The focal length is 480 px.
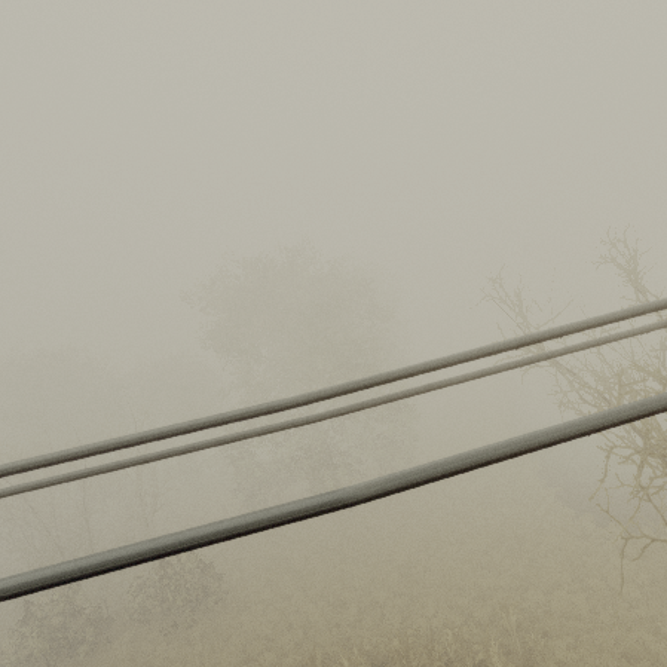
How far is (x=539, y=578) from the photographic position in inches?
797

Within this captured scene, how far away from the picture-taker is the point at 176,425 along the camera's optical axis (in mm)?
3014

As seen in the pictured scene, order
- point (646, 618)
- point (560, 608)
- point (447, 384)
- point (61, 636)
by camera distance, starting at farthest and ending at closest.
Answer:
point (61, 636), point (560, 608), point (646, 618), point (447, 384)

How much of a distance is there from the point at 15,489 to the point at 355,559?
23.8 metres

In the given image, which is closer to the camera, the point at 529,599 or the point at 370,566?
the point at 529,599

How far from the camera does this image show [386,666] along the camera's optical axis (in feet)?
54.7

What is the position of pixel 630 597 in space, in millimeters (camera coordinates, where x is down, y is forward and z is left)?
(8955, 17544, -9976)

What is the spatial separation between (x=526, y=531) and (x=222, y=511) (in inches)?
934

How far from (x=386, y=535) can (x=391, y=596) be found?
5.44m

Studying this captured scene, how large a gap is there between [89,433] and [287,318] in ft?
82.0

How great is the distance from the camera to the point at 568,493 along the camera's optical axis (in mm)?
26908

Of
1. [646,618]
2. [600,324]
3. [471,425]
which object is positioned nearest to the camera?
[600,324]

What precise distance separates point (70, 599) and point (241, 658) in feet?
32.6

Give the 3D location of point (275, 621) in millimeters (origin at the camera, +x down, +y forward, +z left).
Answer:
(12718, 21804, 2667)

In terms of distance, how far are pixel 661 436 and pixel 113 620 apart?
2752 cm

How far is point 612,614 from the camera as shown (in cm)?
1718

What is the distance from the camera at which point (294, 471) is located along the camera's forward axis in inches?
1269

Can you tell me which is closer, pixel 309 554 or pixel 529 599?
pixel 529 599

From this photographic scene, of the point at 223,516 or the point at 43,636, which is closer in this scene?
the point at 43,636

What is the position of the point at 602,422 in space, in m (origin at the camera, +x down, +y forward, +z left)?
(0.36, 2.04, -1.08)
